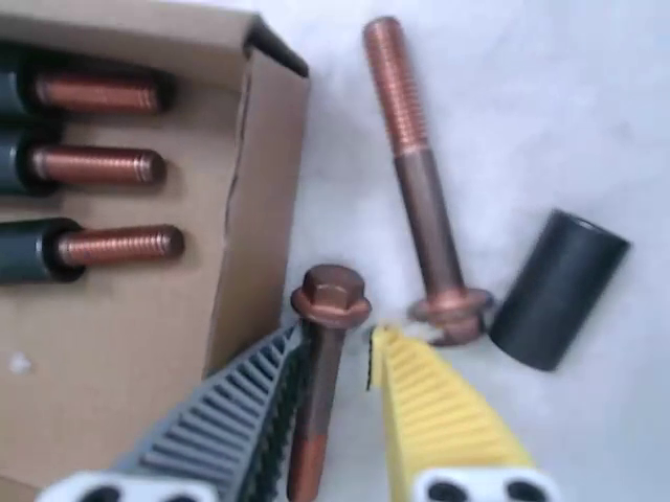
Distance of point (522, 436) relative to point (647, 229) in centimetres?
6.7cm
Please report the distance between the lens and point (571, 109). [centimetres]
11.5cm
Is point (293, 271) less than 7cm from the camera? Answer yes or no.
No
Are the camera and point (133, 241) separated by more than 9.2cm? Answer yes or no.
Yes
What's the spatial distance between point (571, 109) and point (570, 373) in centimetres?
7.0cm
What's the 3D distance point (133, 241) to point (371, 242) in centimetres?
7.3cm
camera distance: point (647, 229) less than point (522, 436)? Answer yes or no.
Yes
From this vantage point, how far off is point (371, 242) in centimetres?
13.7cm
